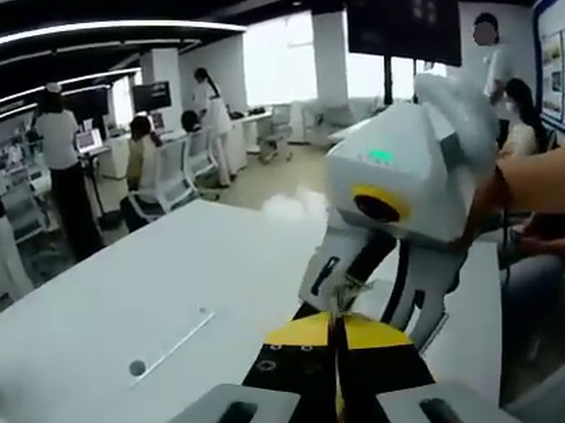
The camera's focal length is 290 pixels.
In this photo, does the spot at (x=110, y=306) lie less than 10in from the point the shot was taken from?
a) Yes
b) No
b) No
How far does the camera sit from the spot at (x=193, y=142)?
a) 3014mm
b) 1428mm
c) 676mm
a) 3014mm
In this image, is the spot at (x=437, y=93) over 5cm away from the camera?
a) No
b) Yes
b) Yes
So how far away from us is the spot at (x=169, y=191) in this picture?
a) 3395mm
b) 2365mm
b) 2365mm
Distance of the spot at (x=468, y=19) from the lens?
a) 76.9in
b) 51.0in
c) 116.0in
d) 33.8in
c) 116.0in
